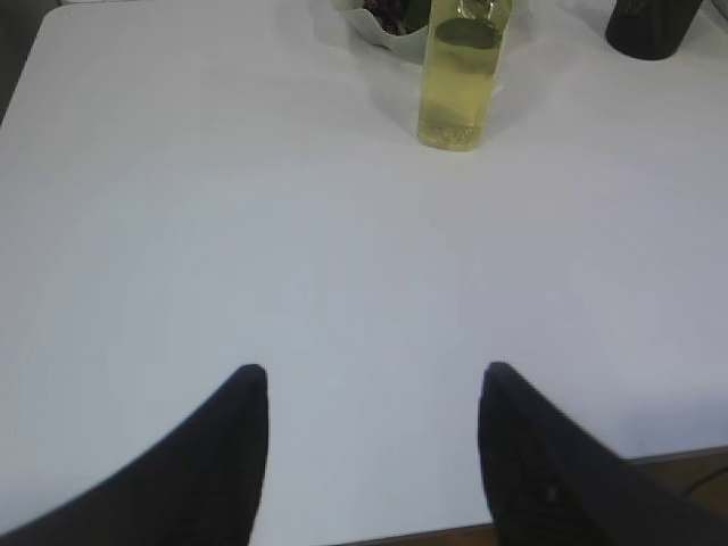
What is the distance between the camera and the spot at [75, 300] (centimeters)? No need to be exact.

40 centimetres.

Where along the depth axis is the spot at [643, 233], counting from the camera (centimeters)? No need to be exact.

43 centimetres.

The spot at [250, 391] — depth (centimeters)? No need to be exact.

10 centimetres.

i need the depth for the spot at [97, 430]
Report lengths in centimeters. No need to be exact.

34 centimetres.

What is the direct line distance between the spot at [250, 391] and the spot at [648, 482] (centimeters)? No need to be exact.

7 centimetres.

How do the spot at [648, 482] and the spot at [105, 296] compare, which is closer to the camera?

The spot at [648, 482].

